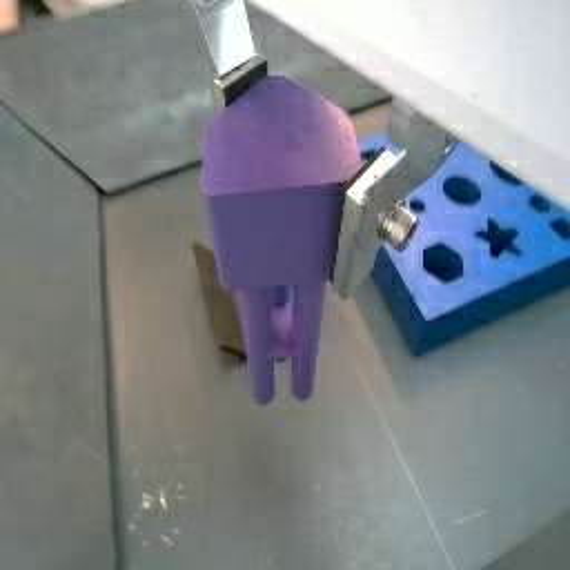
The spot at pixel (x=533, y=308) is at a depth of 380 mm.
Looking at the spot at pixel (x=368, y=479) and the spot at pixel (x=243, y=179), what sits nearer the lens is the spot at pixel (x=243, y=179).
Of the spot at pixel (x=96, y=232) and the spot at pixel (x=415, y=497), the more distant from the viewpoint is the spot at pixel (x=96, y=232).
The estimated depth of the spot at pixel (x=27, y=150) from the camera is 463 mm.
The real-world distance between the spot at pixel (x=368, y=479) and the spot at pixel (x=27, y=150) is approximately 519 mm.
